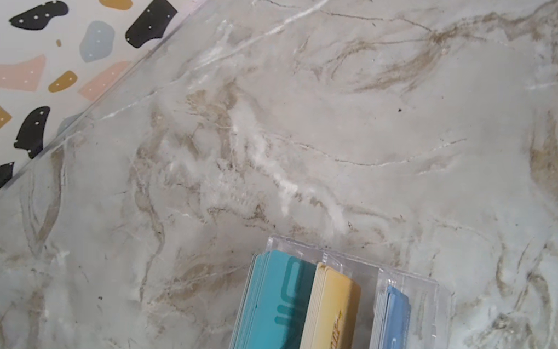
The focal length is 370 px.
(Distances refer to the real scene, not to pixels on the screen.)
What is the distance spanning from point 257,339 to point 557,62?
0.298 m

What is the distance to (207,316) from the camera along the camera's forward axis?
0.897 feet

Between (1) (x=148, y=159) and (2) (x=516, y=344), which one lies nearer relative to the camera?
(2) (x=516, y=344)

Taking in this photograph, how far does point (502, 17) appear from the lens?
0.311 m

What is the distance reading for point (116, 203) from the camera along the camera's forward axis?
316mm

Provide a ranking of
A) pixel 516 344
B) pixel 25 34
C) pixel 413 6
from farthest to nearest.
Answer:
pixel 413 6 → pixel 25 34 → pixel 516 344

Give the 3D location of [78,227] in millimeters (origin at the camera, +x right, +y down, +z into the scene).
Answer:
(-170, 42, 315)

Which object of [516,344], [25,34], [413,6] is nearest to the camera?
[516,344]

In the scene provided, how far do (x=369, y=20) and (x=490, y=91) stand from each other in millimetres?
117

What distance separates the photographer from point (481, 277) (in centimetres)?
25.2

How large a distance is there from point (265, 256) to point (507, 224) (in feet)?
0.576

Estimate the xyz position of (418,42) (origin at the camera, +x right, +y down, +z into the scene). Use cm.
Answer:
(12.0, -10.6, 31.7)

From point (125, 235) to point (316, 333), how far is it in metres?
0.186

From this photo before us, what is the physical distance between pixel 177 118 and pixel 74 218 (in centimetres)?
11.8

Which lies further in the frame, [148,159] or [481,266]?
[148,159]

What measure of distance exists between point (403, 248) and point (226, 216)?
135mm

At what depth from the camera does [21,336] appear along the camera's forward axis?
293mm

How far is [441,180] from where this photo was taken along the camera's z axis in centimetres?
27.6

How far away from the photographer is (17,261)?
0.314 m

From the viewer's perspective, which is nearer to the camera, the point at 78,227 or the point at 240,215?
the point at 240,215

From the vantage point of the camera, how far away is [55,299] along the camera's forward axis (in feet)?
0.976

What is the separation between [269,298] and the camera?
20.3cm

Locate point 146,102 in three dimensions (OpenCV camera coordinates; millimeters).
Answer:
(-123, -62, 344)
